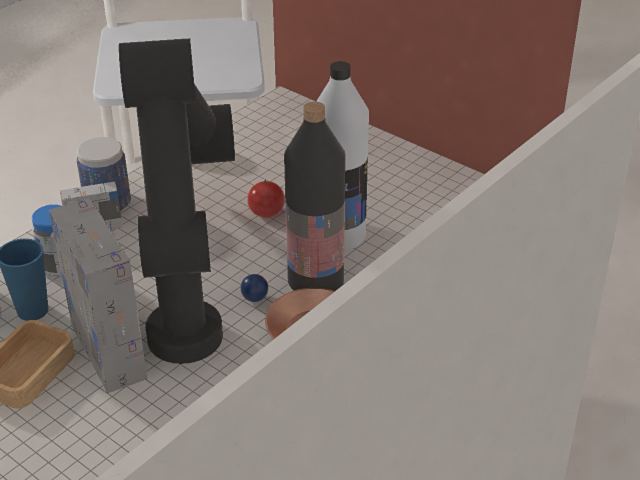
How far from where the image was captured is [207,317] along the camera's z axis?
5.121 feet

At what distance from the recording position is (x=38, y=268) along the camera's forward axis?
5.105ft

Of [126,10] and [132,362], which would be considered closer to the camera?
[132,362]

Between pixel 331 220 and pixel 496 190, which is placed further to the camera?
pixel 331 220

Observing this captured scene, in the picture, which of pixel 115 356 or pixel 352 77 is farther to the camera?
pixel 352 77

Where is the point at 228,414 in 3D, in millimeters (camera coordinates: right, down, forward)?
(-91, 174, 1076)

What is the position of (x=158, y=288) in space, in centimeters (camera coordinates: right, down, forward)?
(-22.4, 6.7, 149.3)

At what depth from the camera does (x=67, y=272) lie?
1486 mm

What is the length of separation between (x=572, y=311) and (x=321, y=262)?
18.46 inches

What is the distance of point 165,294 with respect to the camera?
1.487 meters

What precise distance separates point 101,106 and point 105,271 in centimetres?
145.4

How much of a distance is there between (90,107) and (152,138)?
89.28 inches

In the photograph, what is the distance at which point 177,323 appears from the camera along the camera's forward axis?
1514 millimetres

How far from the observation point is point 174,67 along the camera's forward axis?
1357 millimetres

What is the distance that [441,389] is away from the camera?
4.877 ft

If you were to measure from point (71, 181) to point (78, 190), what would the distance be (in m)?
1.534

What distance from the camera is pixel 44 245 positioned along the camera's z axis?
1648 mm

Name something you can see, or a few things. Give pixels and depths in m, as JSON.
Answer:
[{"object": "ball", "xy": [254, 287], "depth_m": 1.612}, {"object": "box", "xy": [99, 294], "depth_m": 1.386}]
